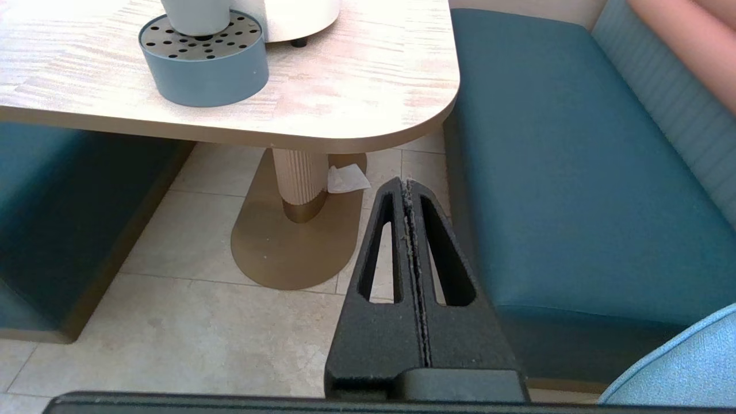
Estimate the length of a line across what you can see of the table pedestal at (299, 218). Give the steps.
Physical size ≈ 37.7 cm
Edges: (240, 212), (358, 225)
Size in the image = √((358 - 240)² + (225 - 212)²) = 119 px
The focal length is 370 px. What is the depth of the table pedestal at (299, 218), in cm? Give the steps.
Distance = focal length × physical size / size in the image = 370 × 37.7 / 119 = 117.2 cm
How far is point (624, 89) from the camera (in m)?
1.001
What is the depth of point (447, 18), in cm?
55.4
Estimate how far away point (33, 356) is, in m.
0.873
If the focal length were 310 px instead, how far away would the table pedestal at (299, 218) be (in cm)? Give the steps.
Distance = focal length × physical size / size in the image = 310 × 37.7 / 119 = 98.2 cm
